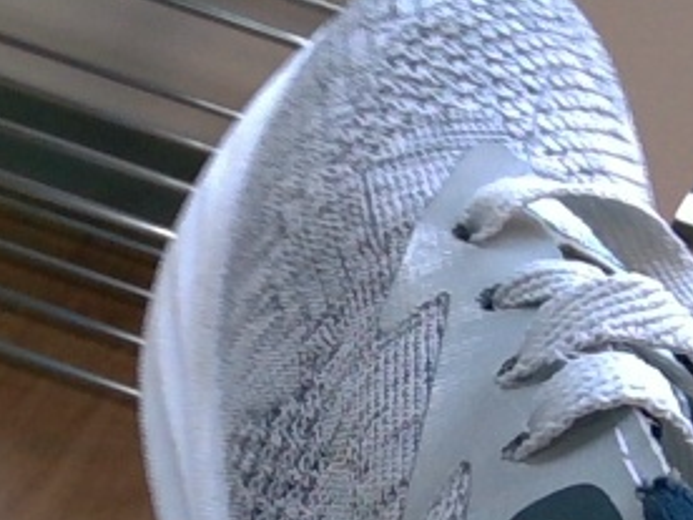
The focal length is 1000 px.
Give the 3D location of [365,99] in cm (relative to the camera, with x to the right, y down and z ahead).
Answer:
(0.3, -2.4, 15.7)

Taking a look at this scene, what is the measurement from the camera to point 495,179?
13.4 cm

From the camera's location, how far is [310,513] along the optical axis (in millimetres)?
109

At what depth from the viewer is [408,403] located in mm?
105

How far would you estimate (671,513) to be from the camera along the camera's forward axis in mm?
75

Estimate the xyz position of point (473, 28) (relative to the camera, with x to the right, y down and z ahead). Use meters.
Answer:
(0.020, -0.036, 0.165)

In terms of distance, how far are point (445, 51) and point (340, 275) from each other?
0.048 metres

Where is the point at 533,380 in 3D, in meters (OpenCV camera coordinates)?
(0.017, 0.011, 0.093)

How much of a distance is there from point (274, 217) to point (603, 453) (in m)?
0.078

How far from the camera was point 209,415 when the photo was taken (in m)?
0.139

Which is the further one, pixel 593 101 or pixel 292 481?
pixel 593 101

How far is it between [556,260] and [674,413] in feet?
0.092

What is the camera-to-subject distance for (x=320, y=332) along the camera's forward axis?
0.127 meters

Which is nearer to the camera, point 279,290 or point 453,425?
point 453,425

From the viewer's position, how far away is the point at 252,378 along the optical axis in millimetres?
133

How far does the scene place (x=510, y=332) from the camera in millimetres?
102

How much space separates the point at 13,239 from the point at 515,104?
87.6 centimetres

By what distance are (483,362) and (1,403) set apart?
2.546 feet

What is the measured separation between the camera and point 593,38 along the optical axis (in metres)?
0.173

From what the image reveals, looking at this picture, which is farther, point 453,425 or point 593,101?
point 593,101

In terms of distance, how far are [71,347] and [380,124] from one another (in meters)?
0.773
